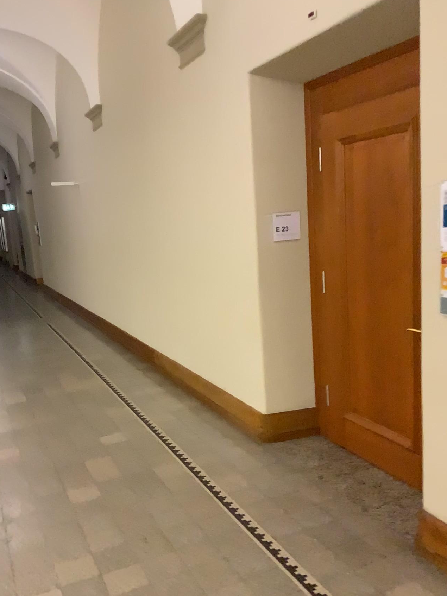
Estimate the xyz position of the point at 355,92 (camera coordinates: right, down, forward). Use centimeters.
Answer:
(82, -129, 352)

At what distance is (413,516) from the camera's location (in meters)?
3.12

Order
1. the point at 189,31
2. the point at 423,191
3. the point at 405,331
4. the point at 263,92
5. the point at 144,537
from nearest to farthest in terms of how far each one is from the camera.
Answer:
the point at 423,191 < the point at 144,537 < the point at 405,331 < the point at 263,92 < the point at 189,31

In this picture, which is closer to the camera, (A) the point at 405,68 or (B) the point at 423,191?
(B) the point at 423,191

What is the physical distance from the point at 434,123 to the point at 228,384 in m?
2.88

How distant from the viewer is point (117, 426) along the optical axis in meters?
4.69

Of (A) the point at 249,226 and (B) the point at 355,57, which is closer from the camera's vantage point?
(B) the point at 355,57

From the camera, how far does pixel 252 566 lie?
9.09 ft

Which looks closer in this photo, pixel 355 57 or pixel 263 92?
pixel 355 57

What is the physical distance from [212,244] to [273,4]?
6.09 ft

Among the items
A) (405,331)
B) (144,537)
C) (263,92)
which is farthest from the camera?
(263,92)

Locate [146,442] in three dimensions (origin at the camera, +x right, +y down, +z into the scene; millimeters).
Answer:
(-601, 1135, 4365)

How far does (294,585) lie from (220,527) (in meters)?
0.63

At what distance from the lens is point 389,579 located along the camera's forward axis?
2.62 metres

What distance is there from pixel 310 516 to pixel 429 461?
0.83 m

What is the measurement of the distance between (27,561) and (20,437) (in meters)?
1.79

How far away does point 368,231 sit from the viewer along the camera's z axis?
3576 mm

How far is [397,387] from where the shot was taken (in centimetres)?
348

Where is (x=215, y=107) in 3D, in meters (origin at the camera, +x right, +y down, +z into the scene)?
(-0.06, -1.48, 4.35)

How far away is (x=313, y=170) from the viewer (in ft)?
13.3

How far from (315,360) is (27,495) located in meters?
2.25

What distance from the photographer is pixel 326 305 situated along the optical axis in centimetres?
409

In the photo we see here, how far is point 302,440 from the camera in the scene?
4290 mm
